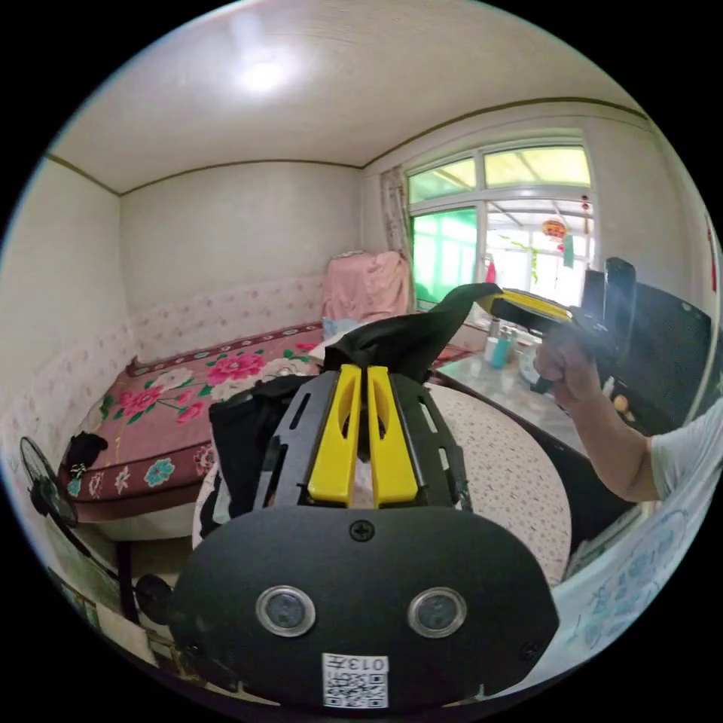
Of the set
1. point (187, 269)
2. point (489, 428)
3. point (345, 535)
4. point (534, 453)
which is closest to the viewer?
point (345, 535)

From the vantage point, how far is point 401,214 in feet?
6.12

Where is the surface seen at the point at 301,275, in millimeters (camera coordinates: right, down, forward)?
(-746, -1058, 2305)

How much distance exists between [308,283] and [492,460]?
247.9cm

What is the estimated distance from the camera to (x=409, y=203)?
73.76 inches

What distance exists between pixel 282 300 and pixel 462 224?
2060mm

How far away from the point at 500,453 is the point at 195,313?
2724 millimetres

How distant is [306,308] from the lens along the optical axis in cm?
250.1

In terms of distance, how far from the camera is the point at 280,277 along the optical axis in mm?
2178

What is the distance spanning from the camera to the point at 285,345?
1.97m

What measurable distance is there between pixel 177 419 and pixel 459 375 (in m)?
1.70

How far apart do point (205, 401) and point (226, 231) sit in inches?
68.64

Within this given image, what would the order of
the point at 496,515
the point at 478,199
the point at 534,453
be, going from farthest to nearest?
the point at 478,199 → the point at 534,453 → the point at 496,515

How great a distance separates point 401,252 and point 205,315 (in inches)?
86.76

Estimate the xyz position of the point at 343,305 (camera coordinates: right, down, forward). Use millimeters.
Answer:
(-240, -653, 2255)

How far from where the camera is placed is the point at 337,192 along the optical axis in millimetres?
2082

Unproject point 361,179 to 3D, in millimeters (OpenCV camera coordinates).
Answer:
(-49, -2426, 2144)

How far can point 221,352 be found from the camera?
72.97 inches

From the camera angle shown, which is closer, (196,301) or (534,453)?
(534,453)

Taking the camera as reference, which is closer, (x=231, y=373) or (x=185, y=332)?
(x=231, y=373)

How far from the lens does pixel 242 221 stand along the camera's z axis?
168.6 centimetres

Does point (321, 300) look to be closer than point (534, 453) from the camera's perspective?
No

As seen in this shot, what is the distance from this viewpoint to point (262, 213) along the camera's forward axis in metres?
1.77
